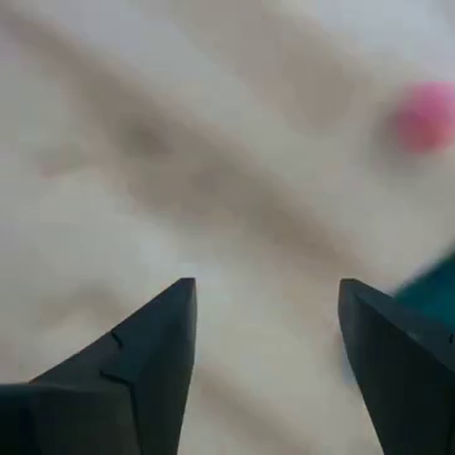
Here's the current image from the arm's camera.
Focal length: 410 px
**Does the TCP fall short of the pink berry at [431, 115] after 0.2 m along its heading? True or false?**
false

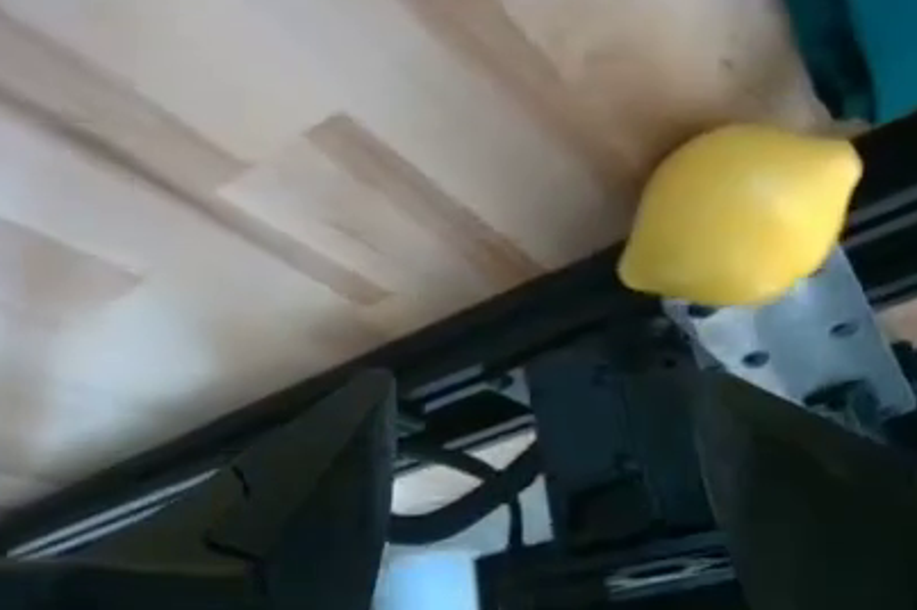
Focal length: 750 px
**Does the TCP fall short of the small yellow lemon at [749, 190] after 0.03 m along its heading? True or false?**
true

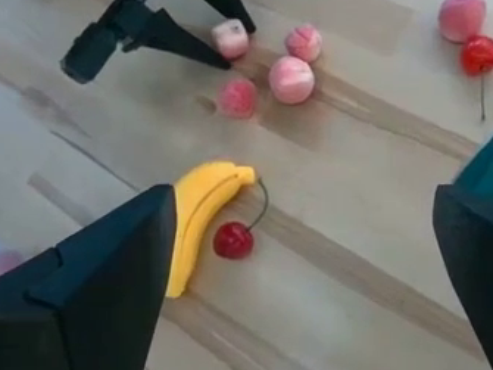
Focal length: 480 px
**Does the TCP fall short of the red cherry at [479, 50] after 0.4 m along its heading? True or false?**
false

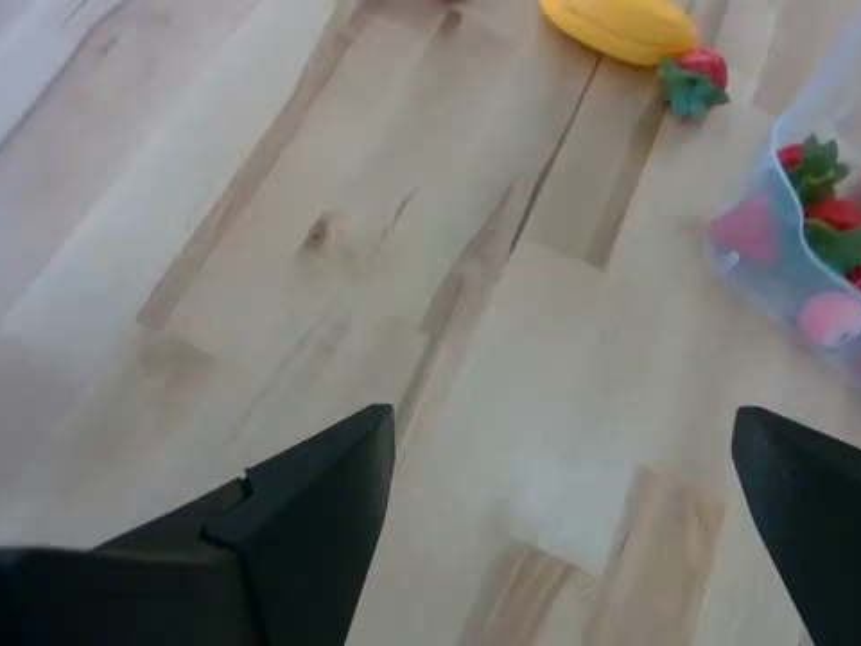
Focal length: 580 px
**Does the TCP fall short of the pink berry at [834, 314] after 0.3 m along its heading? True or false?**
false

